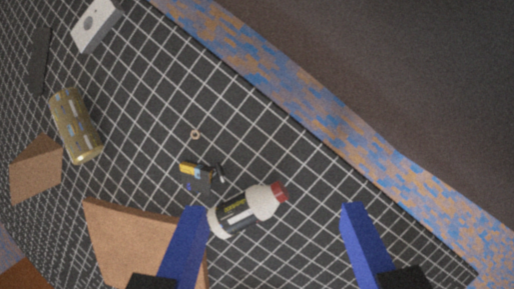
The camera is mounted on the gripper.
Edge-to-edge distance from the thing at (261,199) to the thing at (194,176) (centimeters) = 2.0
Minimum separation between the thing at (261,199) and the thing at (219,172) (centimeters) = 2.5
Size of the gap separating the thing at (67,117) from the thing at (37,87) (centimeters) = 9.2
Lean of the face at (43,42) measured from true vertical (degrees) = 88
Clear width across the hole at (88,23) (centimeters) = 2.6
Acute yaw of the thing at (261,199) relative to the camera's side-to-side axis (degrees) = 32
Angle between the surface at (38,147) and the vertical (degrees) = 0
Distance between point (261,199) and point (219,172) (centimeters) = 7.9
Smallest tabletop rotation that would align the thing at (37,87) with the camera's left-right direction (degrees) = 78
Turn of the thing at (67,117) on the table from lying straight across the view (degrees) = 60
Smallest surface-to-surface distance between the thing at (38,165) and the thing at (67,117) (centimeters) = 6.7
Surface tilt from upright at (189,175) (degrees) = 63
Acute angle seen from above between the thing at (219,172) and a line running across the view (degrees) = 74
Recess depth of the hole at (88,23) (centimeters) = 1.0
